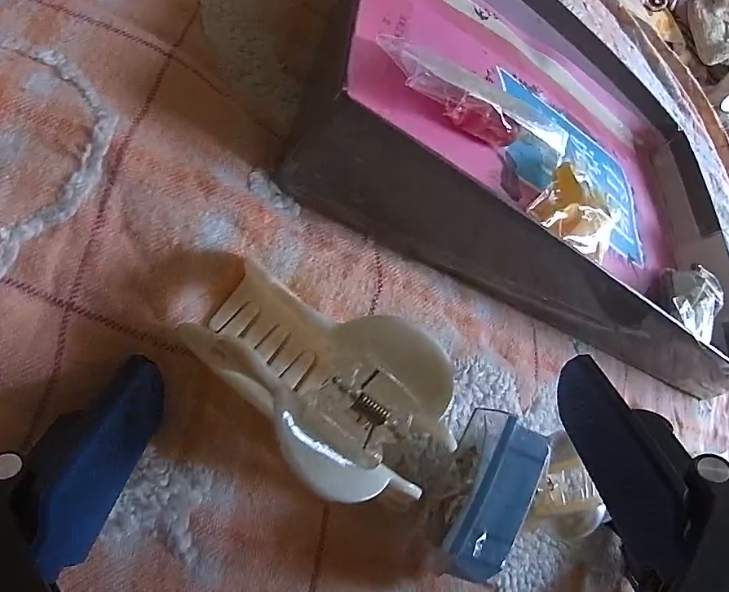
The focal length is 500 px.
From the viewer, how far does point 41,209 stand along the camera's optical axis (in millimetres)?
97

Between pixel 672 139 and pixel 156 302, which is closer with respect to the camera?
pixel 156 302

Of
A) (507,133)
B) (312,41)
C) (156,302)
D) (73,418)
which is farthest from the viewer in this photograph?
(507,133)

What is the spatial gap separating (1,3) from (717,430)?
424 millimetres

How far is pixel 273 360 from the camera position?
0.10 m

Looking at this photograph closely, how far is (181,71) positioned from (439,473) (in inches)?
5.13

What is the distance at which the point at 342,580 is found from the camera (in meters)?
0.12

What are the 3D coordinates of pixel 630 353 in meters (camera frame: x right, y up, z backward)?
(0.123, -0.030, -0.211)

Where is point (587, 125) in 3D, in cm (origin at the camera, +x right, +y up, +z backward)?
(15.1, 11.0, -29.9)

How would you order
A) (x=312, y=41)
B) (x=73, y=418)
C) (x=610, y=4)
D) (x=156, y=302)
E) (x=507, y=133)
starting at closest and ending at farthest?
(x=73, y=418), (x=156, y=302), (x=312, y=41), (x=507, y=133), (x=610, y=4)

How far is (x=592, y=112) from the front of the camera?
1.041ft

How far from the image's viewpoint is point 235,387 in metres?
0.11

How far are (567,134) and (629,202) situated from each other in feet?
0.21

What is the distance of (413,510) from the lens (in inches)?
4.78

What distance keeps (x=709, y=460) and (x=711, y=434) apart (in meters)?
0.27

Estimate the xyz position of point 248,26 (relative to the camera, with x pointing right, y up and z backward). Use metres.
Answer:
(-0.042, 0.096, -0.158)

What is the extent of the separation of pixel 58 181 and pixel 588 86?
13.75 inches

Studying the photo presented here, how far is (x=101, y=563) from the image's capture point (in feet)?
0.29

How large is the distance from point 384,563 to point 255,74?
156 mm

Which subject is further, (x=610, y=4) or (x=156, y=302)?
(x=610, y=4)

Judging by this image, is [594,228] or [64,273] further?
[594,228]

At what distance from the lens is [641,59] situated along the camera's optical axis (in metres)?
0.56

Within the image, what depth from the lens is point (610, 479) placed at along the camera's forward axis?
0.285ft
